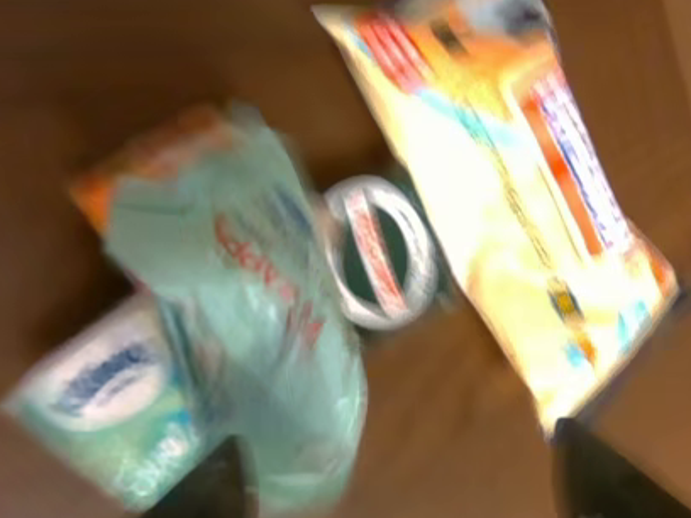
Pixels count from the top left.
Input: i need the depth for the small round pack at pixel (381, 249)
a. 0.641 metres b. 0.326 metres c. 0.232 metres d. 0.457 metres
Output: c
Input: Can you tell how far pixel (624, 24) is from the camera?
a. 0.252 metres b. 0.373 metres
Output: b
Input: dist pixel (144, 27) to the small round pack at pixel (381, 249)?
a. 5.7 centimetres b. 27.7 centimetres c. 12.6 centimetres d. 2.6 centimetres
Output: c
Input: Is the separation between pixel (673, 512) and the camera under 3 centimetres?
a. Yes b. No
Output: b
